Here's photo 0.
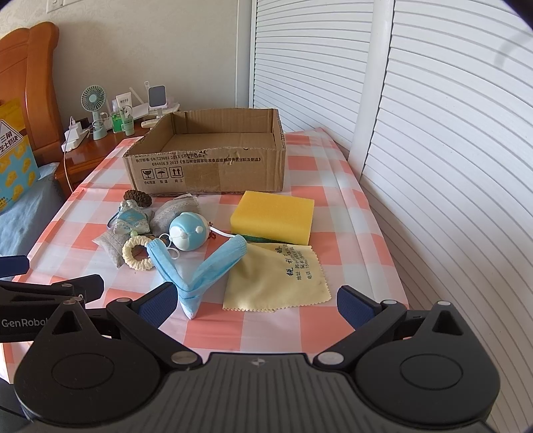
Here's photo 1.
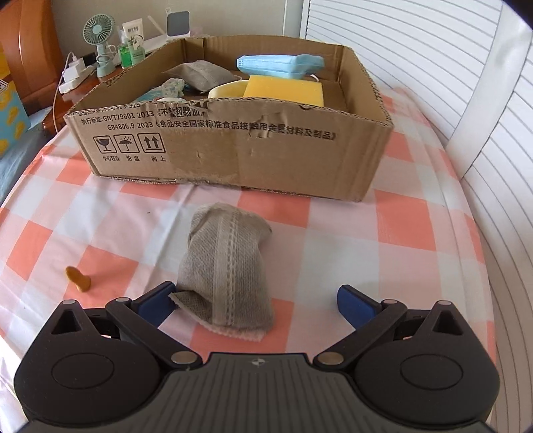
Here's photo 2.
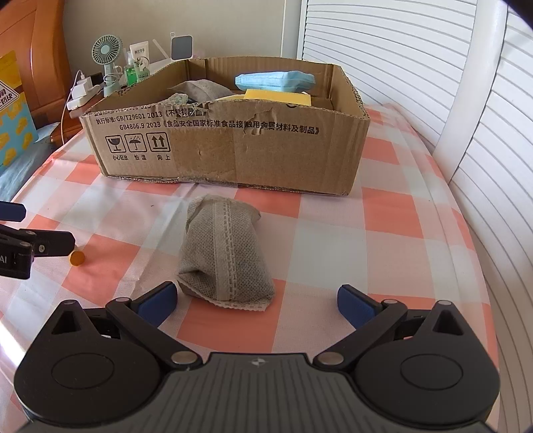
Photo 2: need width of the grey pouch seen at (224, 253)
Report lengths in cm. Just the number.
5.3
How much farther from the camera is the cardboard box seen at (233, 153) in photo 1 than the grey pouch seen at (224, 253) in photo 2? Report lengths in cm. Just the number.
2.2
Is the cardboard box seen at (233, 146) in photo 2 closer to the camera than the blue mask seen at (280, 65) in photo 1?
Yes
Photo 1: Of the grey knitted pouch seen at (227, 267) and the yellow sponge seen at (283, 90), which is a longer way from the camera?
yellow sponge
